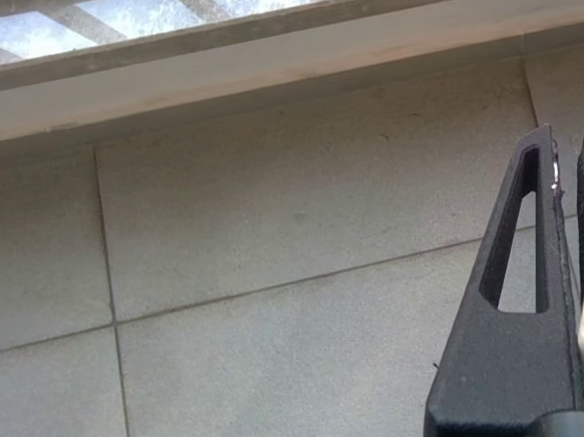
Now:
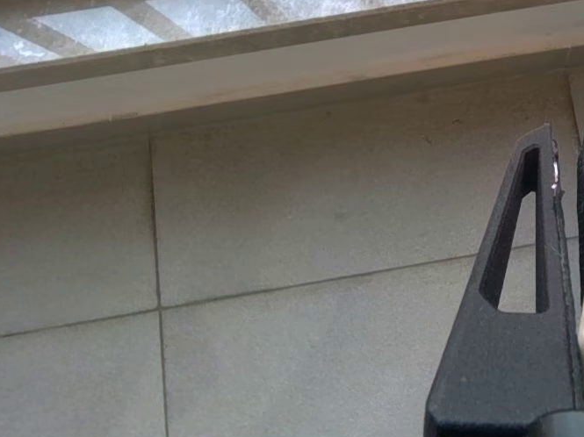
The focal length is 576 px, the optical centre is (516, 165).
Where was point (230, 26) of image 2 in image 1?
[164, 27]
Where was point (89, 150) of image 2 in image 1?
[28, 164]
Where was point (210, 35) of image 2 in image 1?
[143, 37]
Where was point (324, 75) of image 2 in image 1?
[272, 74]
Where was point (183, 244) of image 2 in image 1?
[137, 255]
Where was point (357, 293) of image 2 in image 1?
[321, 294]
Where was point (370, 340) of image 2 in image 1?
[336, 341]
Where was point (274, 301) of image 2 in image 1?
[235, 308]
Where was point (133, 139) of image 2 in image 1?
[76, 150]
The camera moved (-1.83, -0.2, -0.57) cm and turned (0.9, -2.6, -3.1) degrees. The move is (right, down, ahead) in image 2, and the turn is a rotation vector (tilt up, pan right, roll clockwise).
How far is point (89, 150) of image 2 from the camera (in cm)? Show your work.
In image 1: (28, 164)
Lens distortion: too large to triangulate
Depth ≈ 79.1 cm
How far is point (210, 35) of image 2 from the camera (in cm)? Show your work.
In image 1: (143, 37)
Lens distortion: small
Without the rotation = (143, 37) rotated by (-0.9, 2.6, 3.1) degrees = (187, 31)
Parallax in x = 187 - 210 = -23 px
Pixels from centre = 187 - 516 = -329 px
Depth = (focal length * move right - pixels from centre * move ahead) / parallax = (576 * (-1.83) - (-329) * (-0.57)) / (-23) = (-1054.08 - 187.53) / (-23) = -1241.61 / (-23) = 54.0 cm
